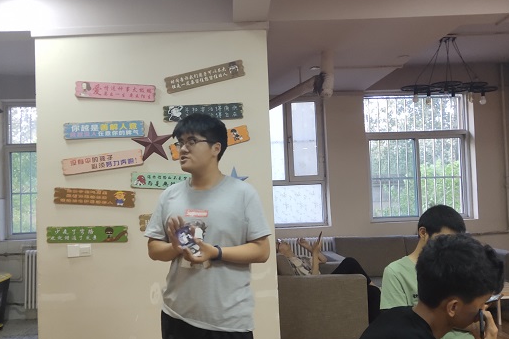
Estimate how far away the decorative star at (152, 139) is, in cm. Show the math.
Edge pixels: (132, 138), (170, 138)
Physical size ≈ 27.8 cm
Apparent size = 170 - 132 = 38 px
Focal length ≈ 480 px
Distance = focal length × physical size / apparent size = 480 × 27.8 / 38 = 351.2 cm
